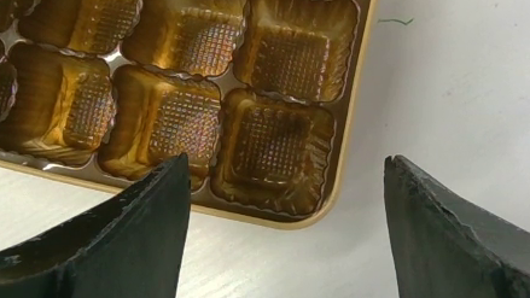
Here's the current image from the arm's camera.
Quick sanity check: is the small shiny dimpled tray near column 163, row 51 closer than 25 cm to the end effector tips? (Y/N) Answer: Y
